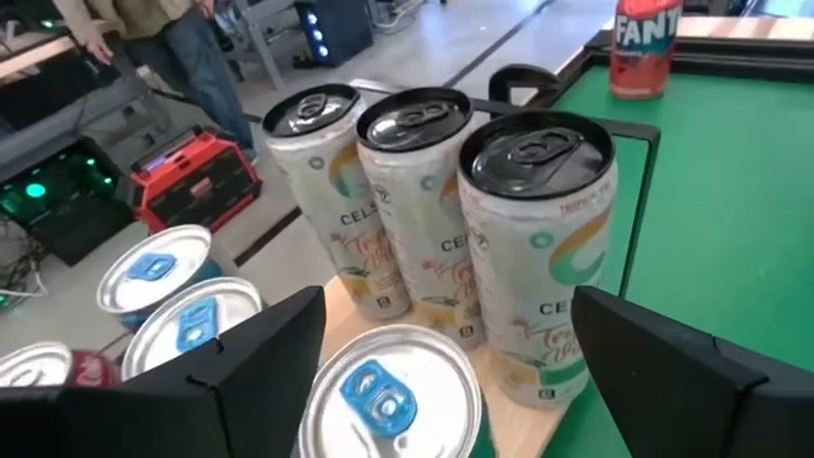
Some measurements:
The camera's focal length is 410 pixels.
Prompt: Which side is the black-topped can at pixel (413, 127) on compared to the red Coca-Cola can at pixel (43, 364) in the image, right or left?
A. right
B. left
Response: A. right

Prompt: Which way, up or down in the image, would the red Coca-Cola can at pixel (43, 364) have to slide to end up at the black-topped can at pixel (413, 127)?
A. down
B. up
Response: B. up

